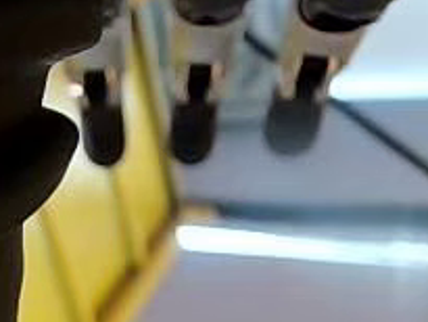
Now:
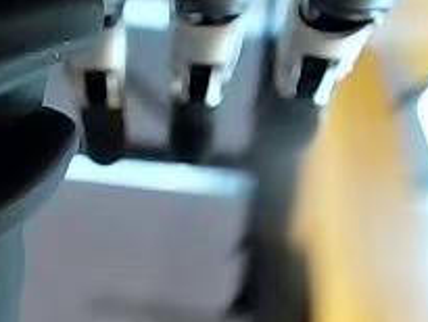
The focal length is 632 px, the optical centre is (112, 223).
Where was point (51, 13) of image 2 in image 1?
on the gripper
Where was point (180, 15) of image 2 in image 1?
on the gripper
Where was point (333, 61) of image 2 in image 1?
on the gripper
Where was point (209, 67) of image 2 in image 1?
on the gripper
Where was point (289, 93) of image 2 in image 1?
on the gripper
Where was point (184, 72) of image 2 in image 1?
on the gripper
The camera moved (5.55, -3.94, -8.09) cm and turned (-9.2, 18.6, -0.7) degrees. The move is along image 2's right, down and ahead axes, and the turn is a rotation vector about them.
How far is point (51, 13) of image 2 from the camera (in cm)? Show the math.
Same point in image 1: it moves with the camera, so can't triangulate
Depth by eye: about 6.2 cm
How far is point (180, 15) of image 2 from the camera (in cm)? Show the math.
Same point in image 1: it moves with the camera, so can't triangulate
Depth by eye: about 16.1 cm
